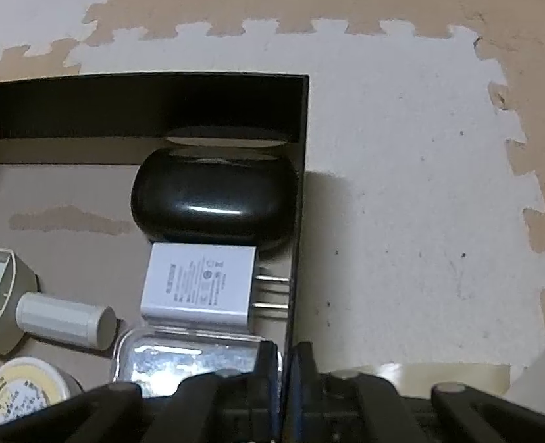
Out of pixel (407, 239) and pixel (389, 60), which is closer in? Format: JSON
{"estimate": "pixel (407, 239)"}
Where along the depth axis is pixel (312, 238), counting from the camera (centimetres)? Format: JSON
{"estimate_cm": 23.7}
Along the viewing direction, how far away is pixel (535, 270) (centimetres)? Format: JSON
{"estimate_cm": 22.1}
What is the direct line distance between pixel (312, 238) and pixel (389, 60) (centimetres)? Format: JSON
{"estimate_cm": 13.7}
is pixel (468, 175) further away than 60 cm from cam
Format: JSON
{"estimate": false}
